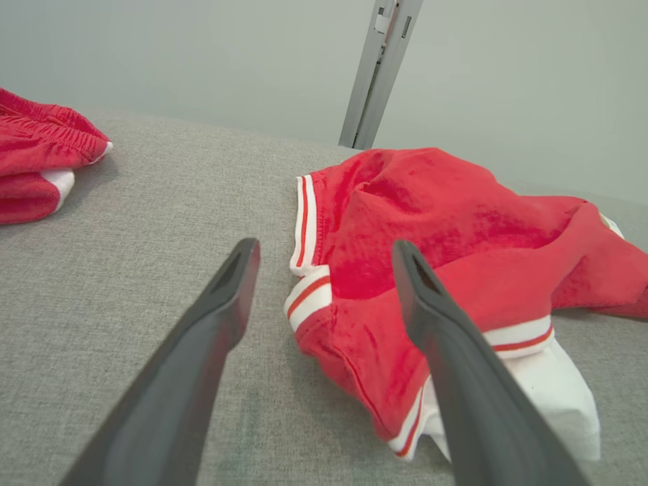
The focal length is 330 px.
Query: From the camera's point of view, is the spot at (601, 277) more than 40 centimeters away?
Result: no
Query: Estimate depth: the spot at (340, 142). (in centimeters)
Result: The distance from the camera to the spot at (340, 142) is 71.4 centimeters.
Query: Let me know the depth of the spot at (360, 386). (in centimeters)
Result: The spot at (360, 386) has a depth from the camera of 12.3 centimeters.
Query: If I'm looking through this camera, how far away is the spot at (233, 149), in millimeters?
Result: Measured from the camera, the spot at (233, 149) is 324 millimeters away.
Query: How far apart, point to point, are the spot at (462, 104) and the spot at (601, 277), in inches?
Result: Taking depth into account, the spot at (462, 104) and the spot at (601, 277) are 22.0 inches apart.
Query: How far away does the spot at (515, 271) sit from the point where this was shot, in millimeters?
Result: The distance between the lens and the spot at (515, 271) is 185 millimeters.
